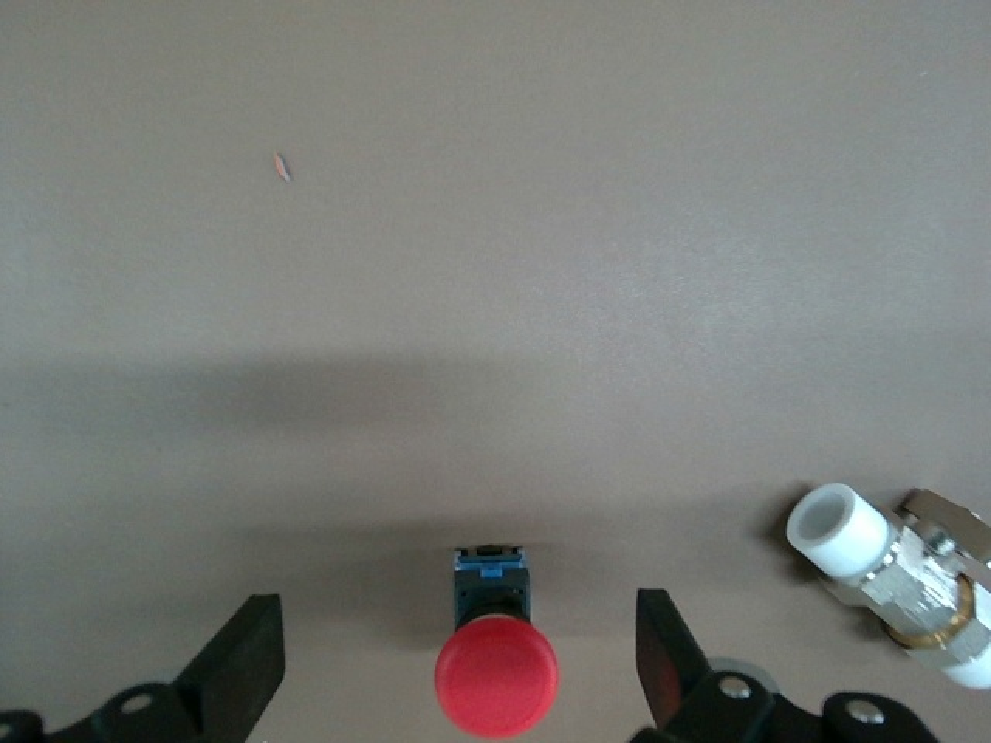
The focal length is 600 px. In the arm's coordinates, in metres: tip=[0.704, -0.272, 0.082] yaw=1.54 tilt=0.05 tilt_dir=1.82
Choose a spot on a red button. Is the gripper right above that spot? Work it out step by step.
Red button: at (497, 664)
Where the gripper would land: (466, 507)
Gap right in the picture ≈ 0.010 m
Gap up in the picture ≈ -0.028 m
Picture right, in the arm's axes = (cos(yaw), sin(yaw)) = (cos(1.54), sin(1.54)) = (0.031, 1.000)
Picture up, in the arm's axes = (-sin(yaw), cos(yaw)) = (-1.000, 0.031)
Move = gap right × picture right + gap up × picture up = 0.010 × (0.031, 1.000) + (-0.028) × (-1.000, 0.031) = (0.028, 0.009) m
Target = tip + move = (0.704, -0.272) + (0.028, 0.009) = (0.732, -0.263) m
Distance to move = √(0.028² + 0.009²) = 0.029 m
Lined up (within 0.02 m)? 0.029 ≥ 0.02, so no
